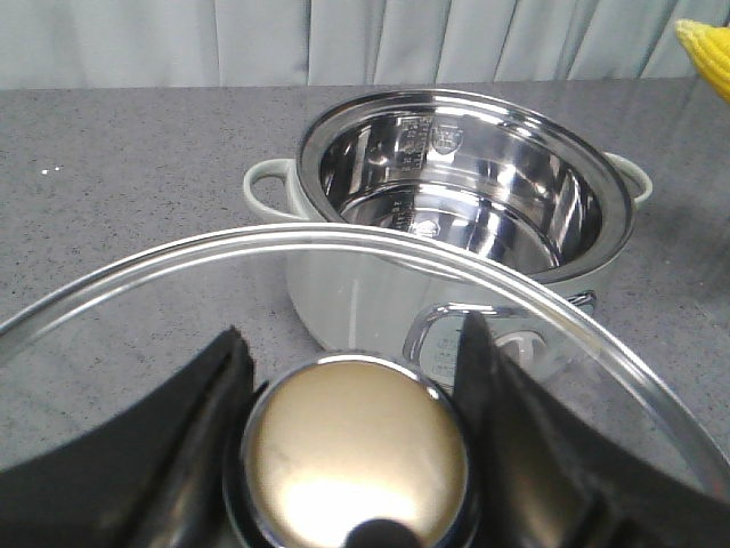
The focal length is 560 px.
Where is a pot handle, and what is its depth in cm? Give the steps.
Position in the image: (282, 168)
Edges: (248, 205), (299, 186)
Apparent span = sqrt((299 - 248)^2 + (205 - 186)^2) = 54 px
True span ≈ 3.6 cm
Depth = focal length * true span / apparent span = 560 * 3.6 / 54 = 37.3 cm
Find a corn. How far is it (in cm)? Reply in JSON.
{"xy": [705, 42], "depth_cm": 46.4}
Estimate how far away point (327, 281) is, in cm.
35.6
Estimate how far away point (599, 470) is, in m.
0.072
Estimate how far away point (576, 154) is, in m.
0.435
